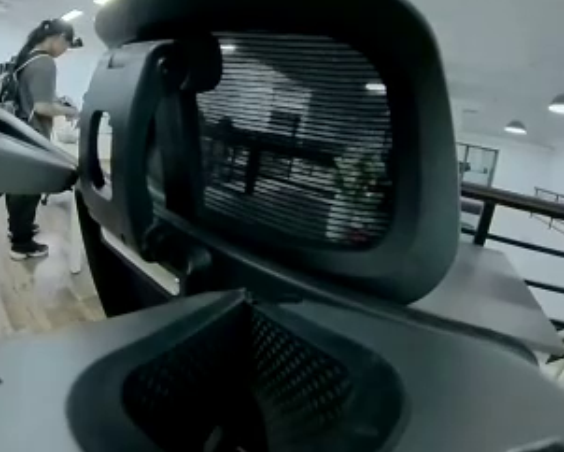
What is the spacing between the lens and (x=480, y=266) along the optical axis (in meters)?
0.961

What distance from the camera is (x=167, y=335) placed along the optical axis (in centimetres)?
7.8

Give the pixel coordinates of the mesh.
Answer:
[288, 381]

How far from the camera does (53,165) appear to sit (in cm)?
15.5

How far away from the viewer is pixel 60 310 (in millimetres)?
1281

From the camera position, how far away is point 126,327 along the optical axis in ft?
0.254

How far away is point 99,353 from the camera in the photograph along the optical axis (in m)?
0.065
